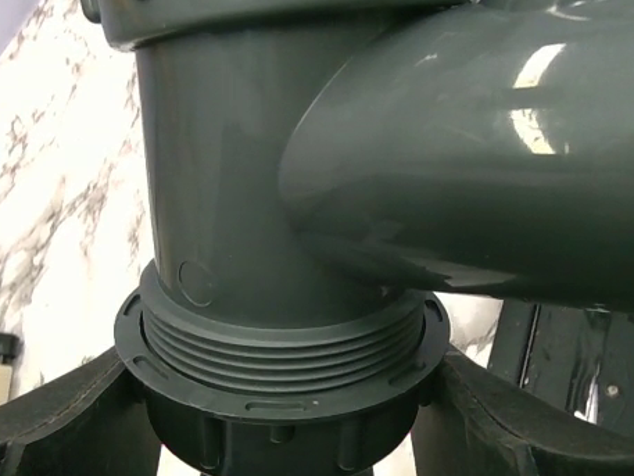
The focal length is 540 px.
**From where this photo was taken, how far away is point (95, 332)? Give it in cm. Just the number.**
56.0

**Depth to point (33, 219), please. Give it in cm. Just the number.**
62.6

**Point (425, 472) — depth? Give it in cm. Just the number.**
11.7

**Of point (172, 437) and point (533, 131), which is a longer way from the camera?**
point (172, 437)

